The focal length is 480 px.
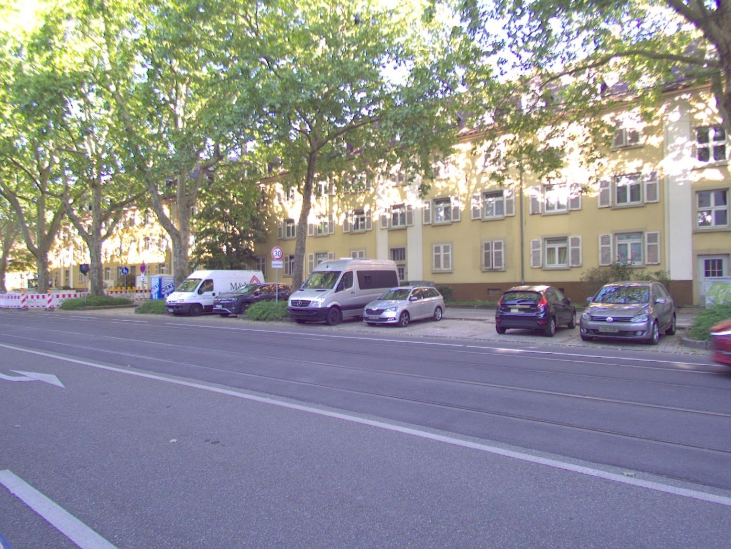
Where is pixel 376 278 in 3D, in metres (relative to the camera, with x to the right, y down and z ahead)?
(0.49, 0.18, 20.85)

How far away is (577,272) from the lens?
25769mm

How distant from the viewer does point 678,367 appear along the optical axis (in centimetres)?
819

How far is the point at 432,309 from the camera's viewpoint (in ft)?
62.8

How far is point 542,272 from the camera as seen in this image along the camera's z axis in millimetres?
26808

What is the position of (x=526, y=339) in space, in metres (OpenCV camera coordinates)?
(4.54, 1.78, 13.74)

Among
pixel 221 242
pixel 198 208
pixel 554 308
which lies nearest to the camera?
pixel 554 308

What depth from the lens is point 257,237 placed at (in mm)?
36728

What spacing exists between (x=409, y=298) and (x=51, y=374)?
12.4 metres

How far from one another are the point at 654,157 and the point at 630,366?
19424mm

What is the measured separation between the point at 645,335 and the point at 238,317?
1591cm

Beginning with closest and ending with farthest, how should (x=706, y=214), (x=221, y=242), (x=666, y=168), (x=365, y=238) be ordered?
1. (x=666, y=168)
2. (x=706, y=214)
3. (x=365, y=238)
4. (x=221, y=242)

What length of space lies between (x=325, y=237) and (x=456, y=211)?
425 inches

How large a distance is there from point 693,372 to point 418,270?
23708 mm

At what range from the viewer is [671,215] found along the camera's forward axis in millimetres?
23184

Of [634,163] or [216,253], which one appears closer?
[634,163]

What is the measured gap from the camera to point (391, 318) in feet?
56.9

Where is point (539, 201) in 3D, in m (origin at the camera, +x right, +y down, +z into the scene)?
(9.63, -3.94, 26.95)

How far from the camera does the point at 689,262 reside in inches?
897

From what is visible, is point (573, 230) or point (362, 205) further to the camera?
point (362, 205)

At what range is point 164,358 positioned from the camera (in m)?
9.51

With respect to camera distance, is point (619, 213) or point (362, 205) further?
point (362, 205)

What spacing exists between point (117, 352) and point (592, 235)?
23.1 metres
